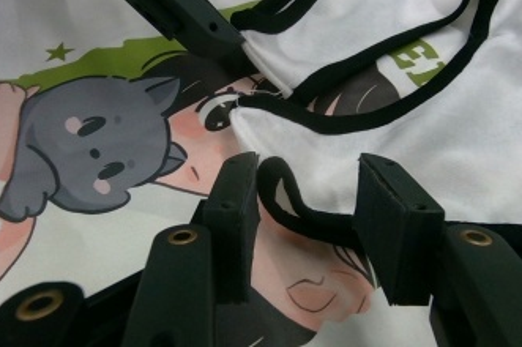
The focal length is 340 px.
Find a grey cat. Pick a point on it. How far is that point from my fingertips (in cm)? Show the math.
Where the fingertips would meet: at (302, 177), depth ≈ 11.2 cm
Grey cat: at (95, 147), depth ≈ 14.0 cm
Ahead = object depth − fingertip depth = 14.0 − 11.2 = 2.8 cm
Right of the fingertips ≈ -8.2 cm
Down from the fingertips ≈ -1.1 cm
Straight-line distance = √(ahead² + right² + down²) = √(2.8² + (-8.2)² + (-1.1)²) = 8.7 cm
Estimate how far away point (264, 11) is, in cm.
17.8
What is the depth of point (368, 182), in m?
0.087
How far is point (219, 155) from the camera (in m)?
0.136
